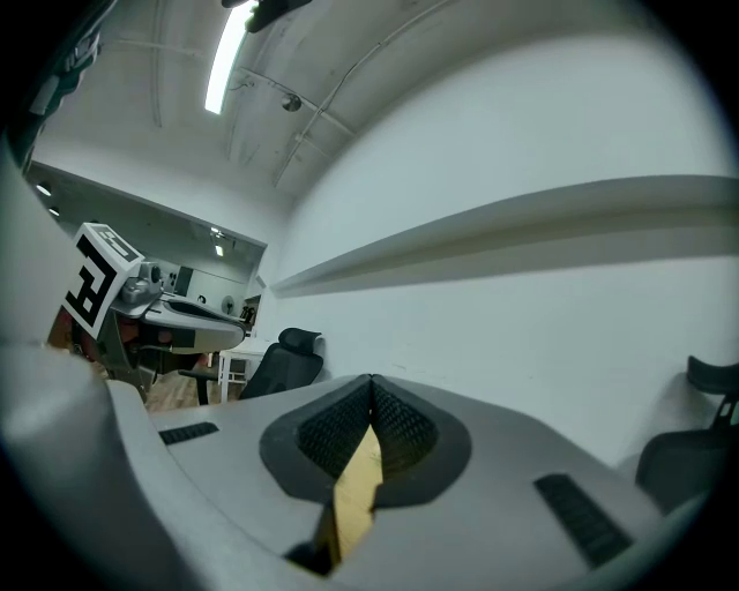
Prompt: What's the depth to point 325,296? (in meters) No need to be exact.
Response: 1.23 m.

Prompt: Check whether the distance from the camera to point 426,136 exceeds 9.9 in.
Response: Yes.

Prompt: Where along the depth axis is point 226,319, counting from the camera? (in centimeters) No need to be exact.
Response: 15 cm.

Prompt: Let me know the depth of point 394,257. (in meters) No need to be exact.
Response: 0.81 m.

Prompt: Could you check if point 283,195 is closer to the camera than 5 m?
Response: Yes.

